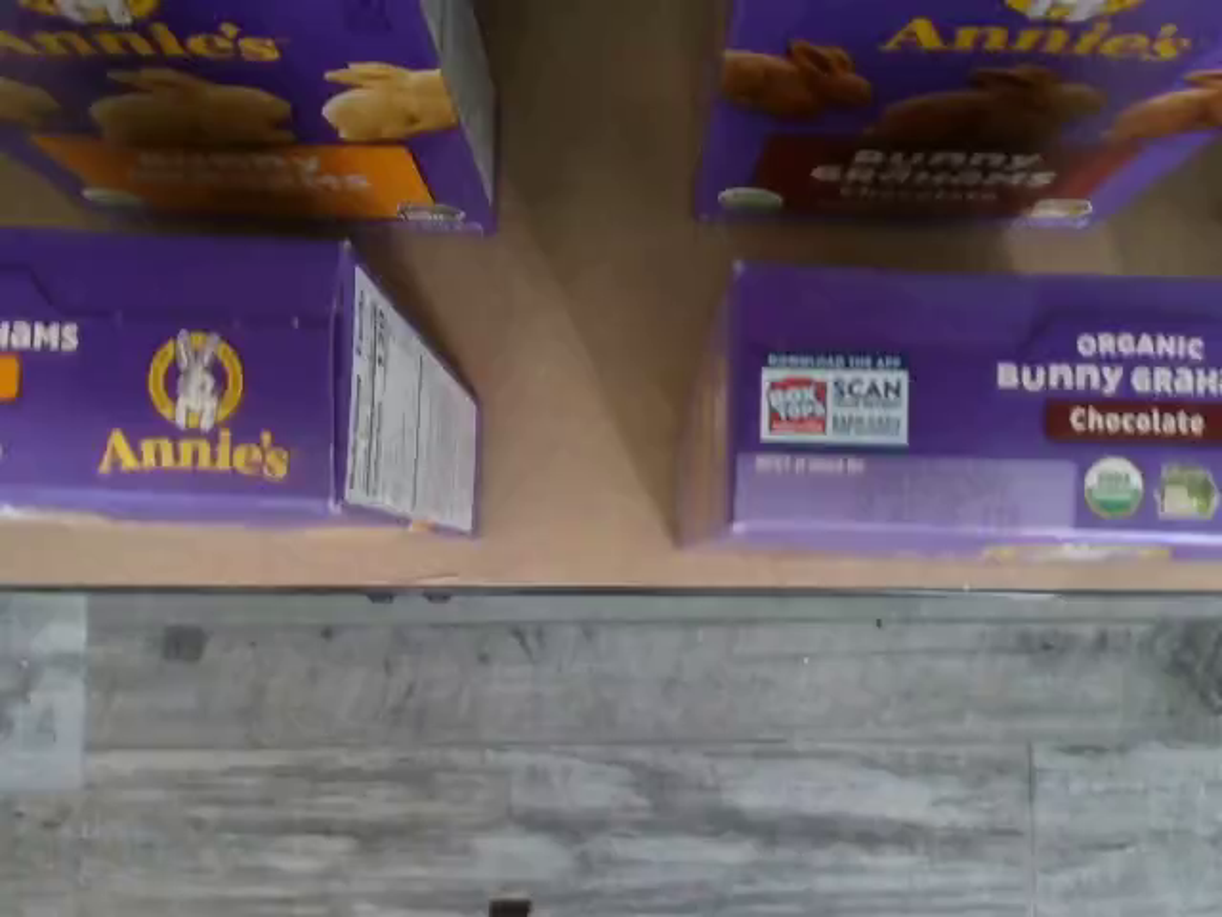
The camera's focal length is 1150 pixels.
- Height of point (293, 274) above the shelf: 200 millimetres.
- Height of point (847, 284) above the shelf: 201 millimetres.
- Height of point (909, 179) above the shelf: 53 millimetres.
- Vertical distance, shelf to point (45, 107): 104 millimetres.
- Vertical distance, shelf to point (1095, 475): 203 millimetres.
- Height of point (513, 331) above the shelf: 0 millimetres.
